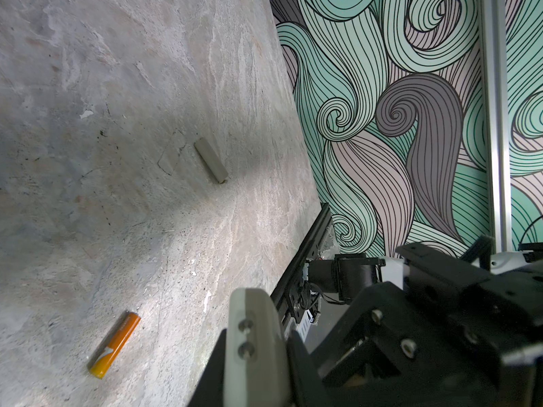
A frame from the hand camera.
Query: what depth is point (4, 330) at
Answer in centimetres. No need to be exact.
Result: 12 centimetres
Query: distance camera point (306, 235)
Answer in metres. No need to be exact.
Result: 0.57 metres
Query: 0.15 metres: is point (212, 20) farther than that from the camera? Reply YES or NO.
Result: YES
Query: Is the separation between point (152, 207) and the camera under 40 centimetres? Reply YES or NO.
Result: YES
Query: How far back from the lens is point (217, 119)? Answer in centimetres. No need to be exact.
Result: 33 centimetres
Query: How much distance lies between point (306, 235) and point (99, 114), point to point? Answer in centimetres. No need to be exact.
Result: 47 centimetres
